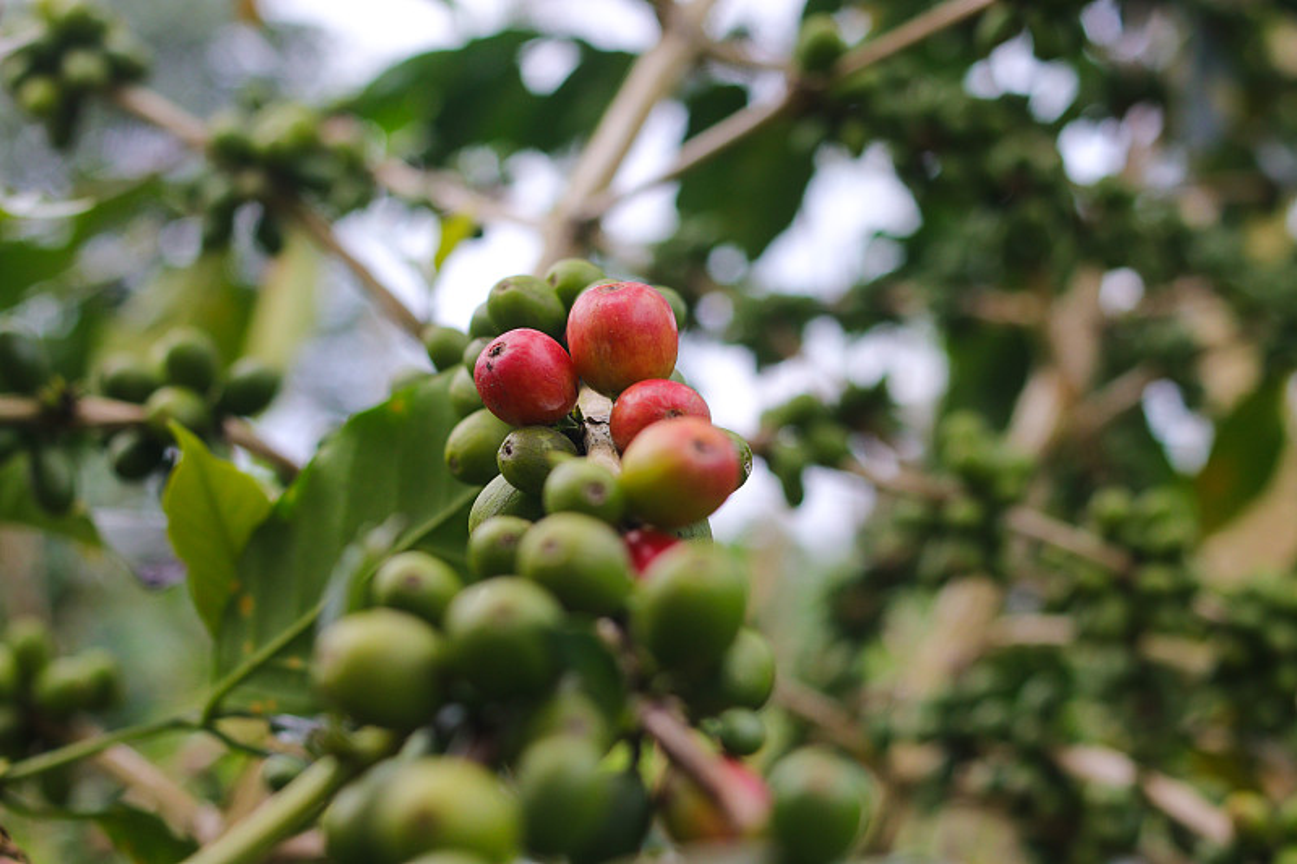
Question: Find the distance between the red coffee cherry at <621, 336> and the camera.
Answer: 17.5 centimeters

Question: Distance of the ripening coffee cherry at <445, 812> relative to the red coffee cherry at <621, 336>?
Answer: 7.4 centimeters

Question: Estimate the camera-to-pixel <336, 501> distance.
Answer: 22.6 centimeters

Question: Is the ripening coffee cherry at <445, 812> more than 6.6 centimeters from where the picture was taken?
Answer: yes

